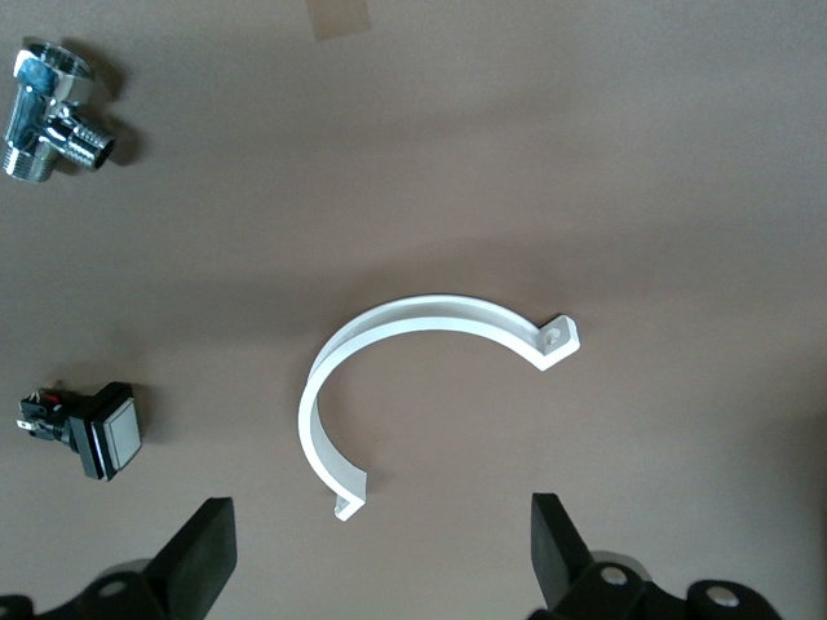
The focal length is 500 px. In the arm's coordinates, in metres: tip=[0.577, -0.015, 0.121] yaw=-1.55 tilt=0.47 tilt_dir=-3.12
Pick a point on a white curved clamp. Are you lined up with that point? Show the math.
White curved clamp: pixel (415, 317)
Spot straight below the gripper: (395, 325)
Error right in the image: about 0.010 m
Error up in the image: about 0.003 m
Image right, in the arm's axes = (cos(yaw), sin(yaw)) = (cos(-1.55), sin(-1.55)) = (0.021, -1.000)
Image up, in the arm's axes = (-sin(yaw), cos(yaw)) = (1.000, 0.021)
Move = error right * image right + error up * image up = 0.010 * (0.021, -1.000) + 0.003 * (1.000, 0.021) = (0.003, -0.010) m
Goal = tip + move = (0.577, -0.015) + (0.003, -0.010) = (0.580, -0.025) m
Distance to move = sqrt(0.003^2 + (-0.010)^2) = 0.010 m
Lined up (within 0.02 m)? 0.010 < 0.02, so yes
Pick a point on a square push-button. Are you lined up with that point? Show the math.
Square push-button: pixel (96, 430)
Spot straight below the gripper: (395, 325)
Error right in the image: about -0.171 m
Error up in the image: about -0.060 m
Image right, in the arm's axes = (cos(yaw), sin(yaw)) = (cos(-1.55), sin(-1.55)) = (0.021, -1.000)
Image up, in the arm's axes = (-sin(yaw), cos(yaw)) = (1.000, 0.021)
Move = error right * image right + error up * image up = -0.171 * (0.021, -1.000) + (-0.060) * (1.000, 0.021) = (-0.064, 0.170) m
Goal = tip + move = (0.577, -0.015) + (-0.064, 0.170) = (0.513, 0.155) m
Distance to move = sqrt((-0.064)^2 + 0.170^2) = 0.182 m
Lined up (within 0.02 m)? 0.182 >= 0.02, so no
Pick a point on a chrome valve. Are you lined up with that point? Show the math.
Chrome valve: pixel (49, 109)
Spot straight below the gripper: (395, 325)
Error right in the image: about -0.139 m
Error up in the image: about 0.106 m
Image right, in the arm's axes = (cos(yaw), sin(yaw)) = (cos(-1.55), sin(-1.55)) = (0.021, -1.000)
Image up, in the arm's axes = (-sin(yaw), cos(yaw)) = (1.000, 0.021)
Move = error right * image right + error up * image up = -0.139 * (0.021, -1.000) + 0.106 * (1.000, 0.021) = (0.103, 0.141) m
Goal = tip + move = (0.577, -0.015) + (0.103, 0.141) = (0.680, 0.126) m
Distance to move = sqrt(0.103^2 + 0.141^2) = 0.175 m
Lined up (within 0.02 m)? 0.175 >= 0.02, so no
